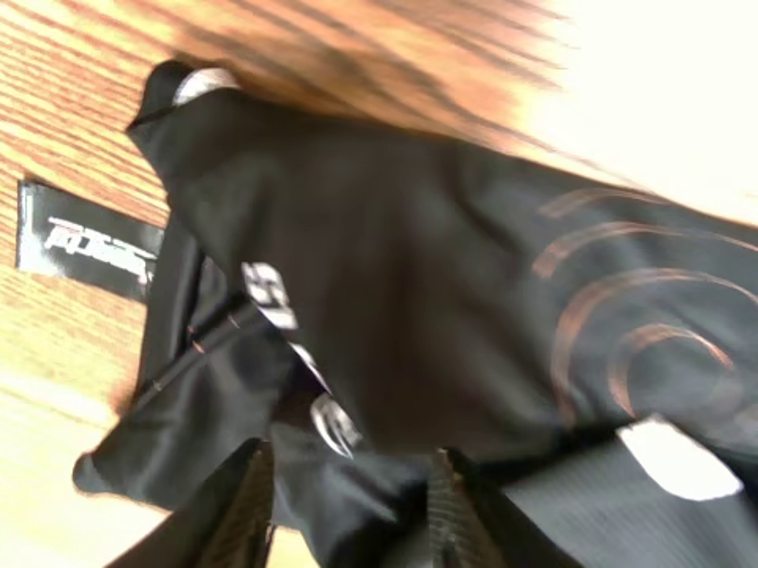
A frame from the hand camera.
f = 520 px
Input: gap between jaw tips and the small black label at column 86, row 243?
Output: 11.4 cm.
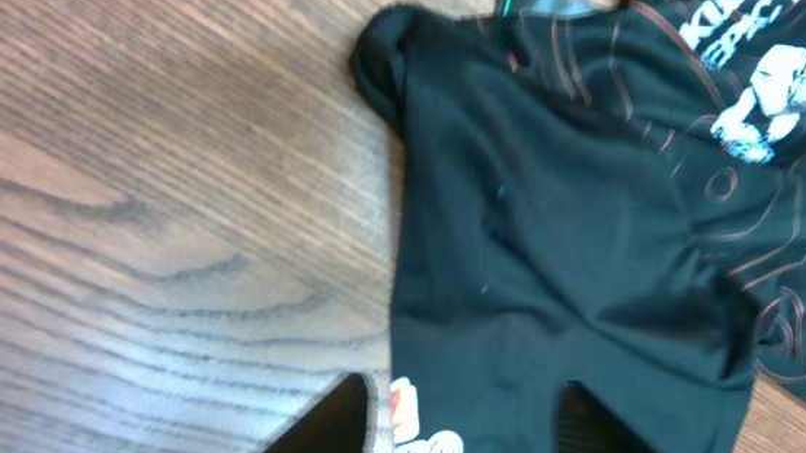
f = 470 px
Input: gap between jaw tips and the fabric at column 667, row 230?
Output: 13.7 cm.
